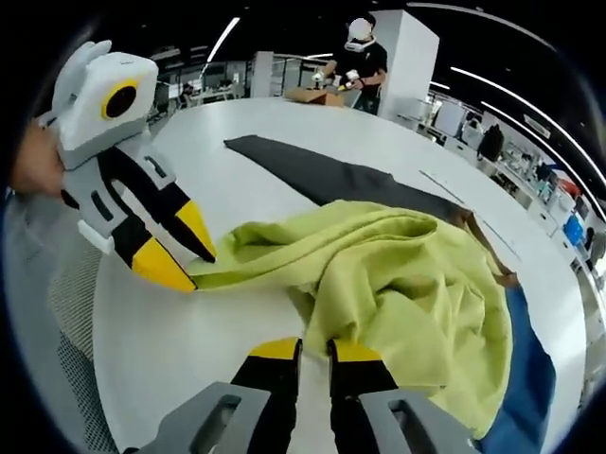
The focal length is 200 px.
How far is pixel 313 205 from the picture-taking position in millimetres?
220

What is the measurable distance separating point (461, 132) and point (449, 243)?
2.392 meters

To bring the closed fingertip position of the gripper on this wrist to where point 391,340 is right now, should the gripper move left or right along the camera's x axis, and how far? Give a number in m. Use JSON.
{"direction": "right", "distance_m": 0.031}

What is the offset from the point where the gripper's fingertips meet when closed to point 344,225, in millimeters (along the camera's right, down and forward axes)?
(11, -68, 3)

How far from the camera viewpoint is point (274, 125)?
1.594 feet

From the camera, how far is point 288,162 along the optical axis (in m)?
0.296

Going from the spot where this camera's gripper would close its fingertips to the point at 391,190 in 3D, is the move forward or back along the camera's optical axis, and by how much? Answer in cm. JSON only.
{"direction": "forward", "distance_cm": 13.2}

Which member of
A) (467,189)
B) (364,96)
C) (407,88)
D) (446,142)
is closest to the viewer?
(467,189)

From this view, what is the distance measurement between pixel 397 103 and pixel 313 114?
7.591 feet

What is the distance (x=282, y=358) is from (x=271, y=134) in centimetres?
45.8

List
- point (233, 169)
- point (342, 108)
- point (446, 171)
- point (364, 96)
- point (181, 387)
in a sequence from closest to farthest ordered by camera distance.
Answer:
point (181, 387)
point (233, 169)
point (446, 171)
point (342, 108)
point (364, 96)

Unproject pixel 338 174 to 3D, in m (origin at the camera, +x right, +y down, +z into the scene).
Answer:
(0.041, -0.104, 0.281)

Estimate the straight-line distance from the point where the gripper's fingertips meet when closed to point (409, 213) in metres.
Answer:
0.103

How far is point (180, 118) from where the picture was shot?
65.9cm

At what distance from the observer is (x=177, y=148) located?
1.116 ft

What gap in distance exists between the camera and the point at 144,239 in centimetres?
9.0

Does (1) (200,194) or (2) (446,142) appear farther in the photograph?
(2) (446,142)

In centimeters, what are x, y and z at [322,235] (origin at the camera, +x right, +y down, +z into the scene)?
(0.7, -0.6, 12.7)

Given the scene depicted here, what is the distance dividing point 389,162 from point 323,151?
0.141 meters

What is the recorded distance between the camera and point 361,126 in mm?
631

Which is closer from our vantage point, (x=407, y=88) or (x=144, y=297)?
(x=144, y=297)

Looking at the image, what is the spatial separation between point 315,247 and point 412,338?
0.078 metres

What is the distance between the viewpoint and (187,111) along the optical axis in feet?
2.835

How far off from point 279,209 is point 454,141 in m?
2.306

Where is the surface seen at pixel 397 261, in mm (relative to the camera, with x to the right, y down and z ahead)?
(57, 11, 124)

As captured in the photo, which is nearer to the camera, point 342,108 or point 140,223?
point 140,223

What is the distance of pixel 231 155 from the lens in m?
0.307
